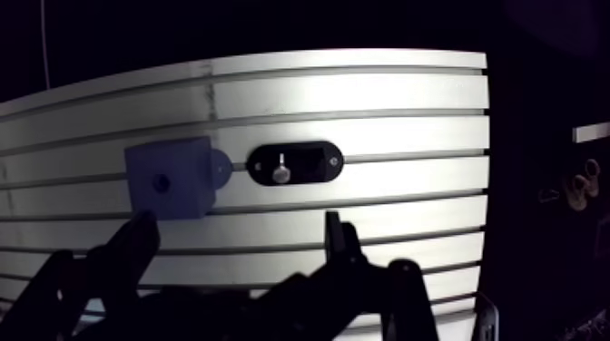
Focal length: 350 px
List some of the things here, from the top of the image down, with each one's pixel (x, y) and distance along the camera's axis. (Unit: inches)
- black oval device: [312, 161]; 14.0 in
- brown shoe: [593, 170]; 49.8 in
- purple box: [180, 179]; 12.4 in
- brown shoe: [575, 189]; 51.9 in

